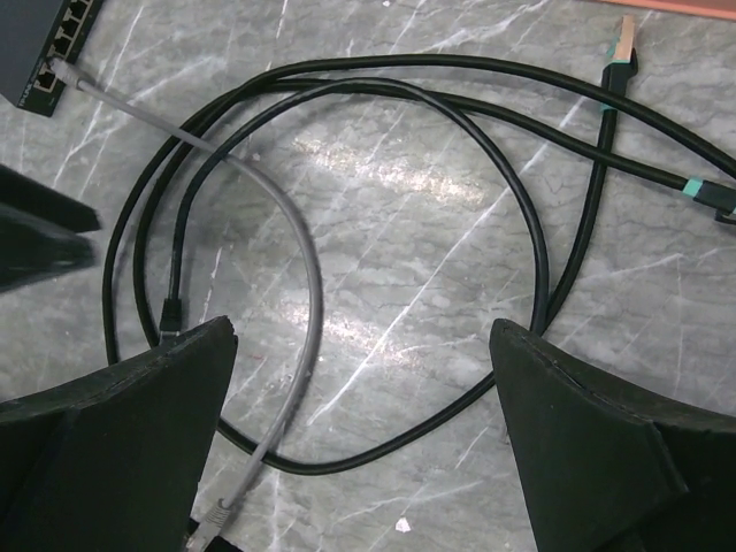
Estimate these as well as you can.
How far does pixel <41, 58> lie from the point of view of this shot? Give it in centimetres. 33.1 centimetres
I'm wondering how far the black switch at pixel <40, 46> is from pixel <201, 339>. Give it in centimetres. 33.9 centimetres
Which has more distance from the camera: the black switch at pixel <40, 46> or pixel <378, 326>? The black switch at pixel <40, 46>
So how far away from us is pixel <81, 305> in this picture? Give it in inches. 13.8 inches
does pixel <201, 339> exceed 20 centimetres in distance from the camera No
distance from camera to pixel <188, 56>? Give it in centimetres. 31.2 centimetres
